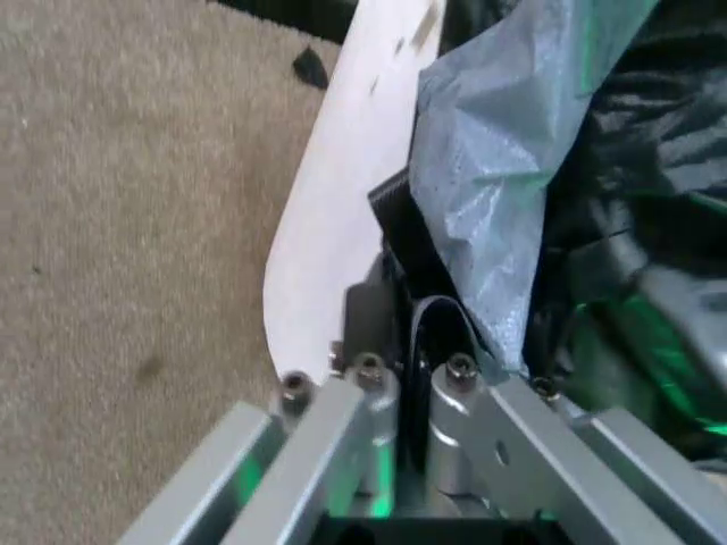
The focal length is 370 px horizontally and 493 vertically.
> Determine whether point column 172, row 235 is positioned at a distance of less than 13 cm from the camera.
Nope.
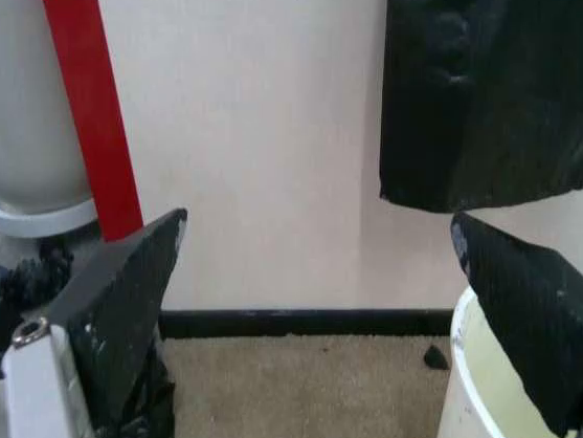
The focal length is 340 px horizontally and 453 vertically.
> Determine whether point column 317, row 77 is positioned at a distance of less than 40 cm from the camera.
Nope.
